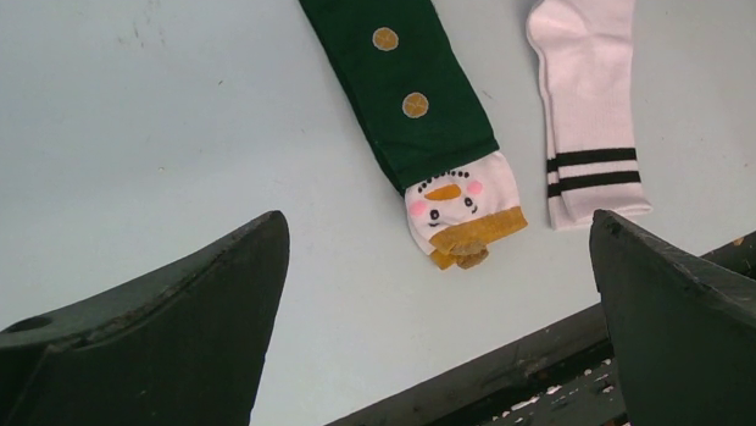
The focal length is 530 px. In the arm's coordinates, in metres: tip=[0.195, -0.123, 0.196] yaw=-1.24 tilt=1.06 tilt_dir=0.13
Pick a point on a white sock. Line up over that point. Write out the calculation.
White sock: pixel (579, 20)
Going straight down, the gripper lands at: (341, 231)
Error right in the image ≈ 0.174 m
Error up in the image ≈ 0.157 m
Image right, in the arm's axes = (cos(yaw), sin(yaw)) = (cos(-1.24), sin(-1.24)) = (0.325, -0.946)
Image up, in the arm's axes = (-sin(yaw), cos(yaw)) = (0.946, 0.325)
Move = error right · image right + error up · image up = 0.174 · (0.325, -0.946) + 0.157 · (0.946, 0.325) = (0.205, -0.114) m
Target = tip + move = (0.195, -0.123) + (0.205, -0.114) = (0.400, -0.237) m
Distance to move = √(0.205² + (-0.114)²) = 0.235 m
Lined up before moving (within 0.02 m)? 0.235 ≥ 0.02, so no
